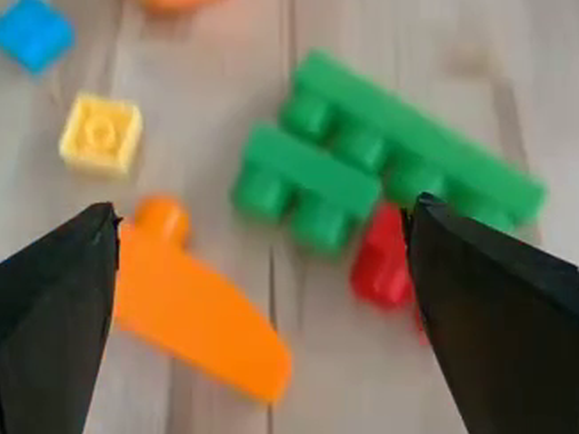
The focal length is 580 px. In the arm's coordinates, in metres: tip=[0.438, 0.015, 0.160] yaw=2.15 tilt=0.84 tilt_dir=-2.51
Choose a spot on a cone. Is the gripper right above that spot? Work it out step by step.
Cone: at (194, 308)
Spot straight below the gripper: (261, 337)
Offset right in the image: about -0.027 m
Offset up in the image: about 0.010 m
Image right, in the arm's axes = (cos(yaw), sin(yaw)) = (cos(2.15), sin(2.15)) = (-0.547, 0.837)
Image up, in the arm's axes = (-sin(yaw), cos(yaw)) = (-0.837, -0.547)
Move = offset right * image right + offset up * image up = -0.027 * (-0.547, 0.837) + 0.010 * (-0.837, -0.547) = (0.006, -0.028) m
Goal = tip + move = (0.438, 0.015) + (0.006, -0.028) = (0.444, -0.013) m
Distance to move = sqrt(0.006^2 + (-0.028)^2) = 0.029 m
Lined up (within 0.02 m)? 0.029 >= 0.02, so no
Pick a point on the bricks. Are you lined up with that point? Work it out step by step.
Bricks: at (382, 157)
Spot straight below the gripper: (261, 337)
Offset right in the image: about 0.059 m
Offset up in the image: about 0.081 m
Image right, in the arm's axes = (cos(yaw), sin(yaw)) = (cos(2.15), sin(2.15)) = (-0.547, 0.837)
Image up, in the arm's axes = (-sin(yaw), cos(yaw)) = (-0.837, -0.547)
Move = offset right * image right + offset up * image up = 0.059 * (-0.547, 0.837) + 0.081 * (-0.837, -0.547) = (-0.100, 0.005) m
Goal = tip + move = (0.438, 0.015) + (-0.100, 0.005) = (0.338, 0.020) m
Distance to move = sqrt((-0.100)^2 + 0.005^2) = 0.100 m
Lined up (within 0.02 m)? 0.100 >= 0.02, so no
